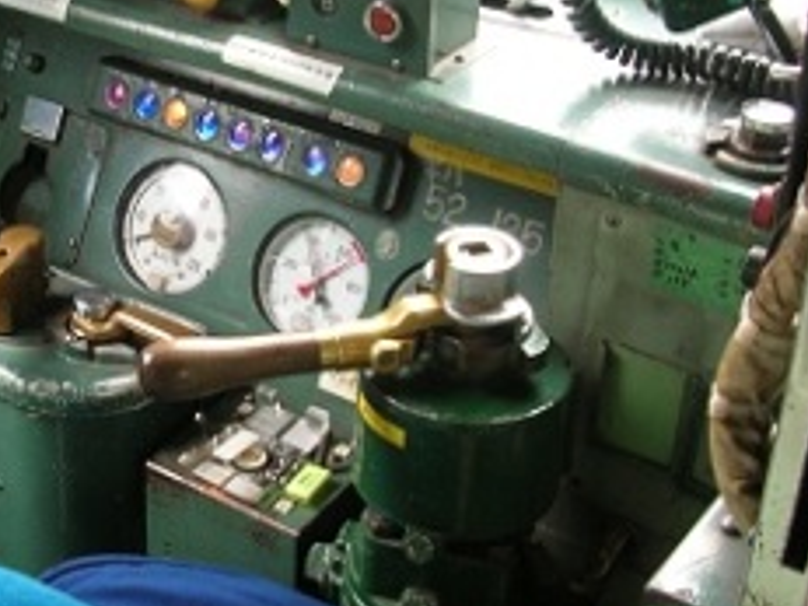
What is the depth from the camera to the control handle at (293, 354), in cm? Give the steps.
Edges: (138, 376), (447, 322)
Actual span parallel to the image plane ≈ 19.5 cm
Span in the image = √((447 − 138)² + (376 − 322)²) = 314 px
Focal length ≈ 1770 px
Depth = focal length × actual span ÷ span in the image = 1770 × 19.5 ÷ 314 = 109.9 cm
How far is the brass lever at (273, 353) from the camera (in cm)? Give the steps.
Edges: (139, 375), (447, 322)
Actual span parallel to the image plane ≈ 19.4 cm
Span in the image = √((447 − 139)² + (375 − 322)²) = 313 px
Depth = focal length × actual span ÷ span in the image = 1770 × 19.4 ÷ 313 = 109.7 cm
